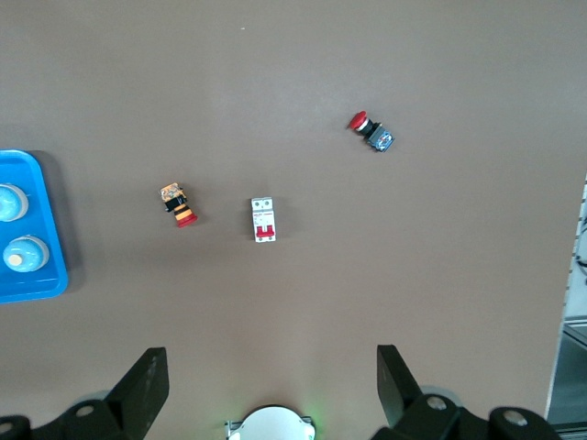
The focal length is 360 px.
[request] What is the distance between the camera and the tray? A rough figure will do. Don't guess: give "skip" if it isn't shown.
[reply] Roughly 61 cm.
